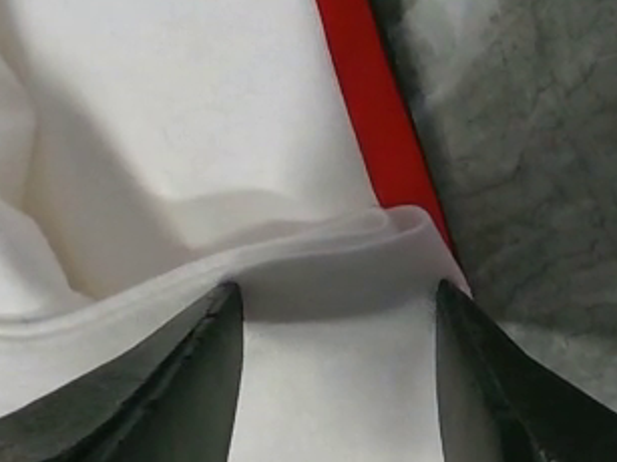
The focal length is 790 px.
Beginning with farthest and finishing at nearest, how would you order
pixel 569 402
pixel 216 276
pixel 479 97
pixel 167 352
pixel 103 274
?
pixel 103 274 → pixel 216 276 → pixel 479 97 → pixel 167 352 → pixel 569 402

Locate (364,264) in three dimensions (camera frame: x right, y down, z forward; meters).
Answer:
(0.010, 0.006, 0.143)

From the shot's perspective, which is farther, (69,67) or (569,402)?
(69,67)

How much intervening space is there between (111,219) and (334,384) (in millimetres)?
60

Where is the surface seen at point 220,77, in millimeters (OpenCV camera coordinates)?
(-16, -29, 147)

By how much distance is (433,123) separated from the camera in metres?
0.137

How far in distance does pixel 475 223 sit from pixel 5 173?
0.318 feet

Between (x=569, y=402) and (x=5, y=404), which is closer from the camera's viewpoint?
(x=569, y=402)

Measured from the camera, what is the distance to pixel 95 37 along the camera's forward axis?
156 mm

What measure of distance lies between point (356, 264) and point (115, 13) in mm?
66

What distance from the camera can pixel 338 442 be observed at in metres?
0.168

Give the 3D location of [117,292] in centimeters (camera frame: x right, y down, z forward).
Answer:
(-4.2, 1.3, 17.7)

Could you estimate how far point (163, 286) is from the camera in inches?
6.26

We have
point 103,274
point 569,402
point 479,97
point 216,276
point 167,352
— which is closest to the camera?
point 569,402

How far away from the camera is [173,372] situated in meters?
0.103

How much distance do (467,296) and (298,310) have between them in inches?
1.30

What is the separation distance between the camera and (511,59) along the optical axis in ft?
0.411

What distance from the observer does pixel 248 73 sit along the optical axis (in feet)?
0.472

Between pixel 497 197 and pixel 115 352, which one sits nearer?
pixel 497 197

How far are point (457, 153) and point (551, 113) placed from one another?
0.018m

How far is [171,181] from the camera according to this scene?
164mm

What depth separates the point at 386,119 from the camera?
0.136 meters
